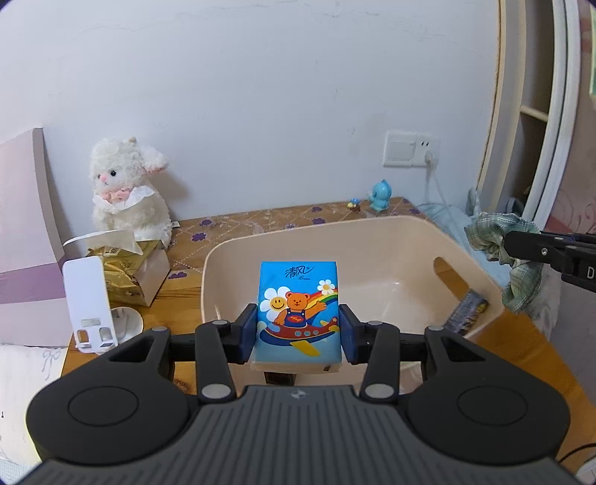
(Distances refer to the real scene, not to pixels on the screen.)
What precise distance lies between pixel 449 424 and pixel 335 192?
64.1 cm

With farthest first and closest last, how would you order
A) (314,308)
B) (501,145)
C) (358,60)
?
(501,145) > (358,60) > (314,308)

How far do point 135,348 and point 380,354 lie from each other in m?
0.082

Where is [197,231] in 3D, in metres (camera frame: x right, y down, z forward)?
(-0.213, -0.027, 0.556)

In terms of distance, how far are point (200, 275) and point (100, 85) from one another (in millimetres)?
435

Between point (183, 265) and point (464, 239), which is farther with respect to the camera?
point (464, 239)

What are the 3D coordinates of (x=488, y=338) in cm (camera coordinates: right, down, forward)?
(28.2, 14.0, 32.8)

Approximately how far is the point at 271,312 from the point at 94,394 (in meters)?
0.104

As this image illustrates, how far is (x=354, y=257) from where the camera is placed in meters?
0.386

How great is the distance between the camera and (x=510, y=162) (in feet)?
2.340

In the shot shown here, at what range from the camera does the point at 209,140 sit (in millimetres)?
515

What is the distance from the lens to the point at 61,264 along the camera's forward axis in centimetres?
45.6

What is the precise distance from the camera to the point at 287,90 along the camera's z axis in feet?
1.638

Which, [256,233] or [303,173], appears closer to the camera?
[256,233]

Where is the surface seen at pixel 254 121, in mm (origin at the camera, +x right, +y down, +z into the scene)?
(-90, -248, 520)

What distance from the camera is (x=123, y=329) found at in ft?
1.082

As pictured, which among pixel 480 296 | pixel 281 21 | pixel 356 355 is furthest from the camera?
pixel 281 21

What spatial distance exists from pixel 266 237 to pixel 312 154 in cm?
33.1

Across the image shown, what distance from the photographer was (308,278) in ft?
0.516

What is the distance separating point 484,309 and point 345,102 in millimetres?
488

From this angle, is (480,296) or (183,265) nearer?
(480,296)

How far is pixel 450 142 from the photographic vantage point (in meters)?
0.663

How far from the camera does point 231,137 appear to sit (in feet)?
1.725
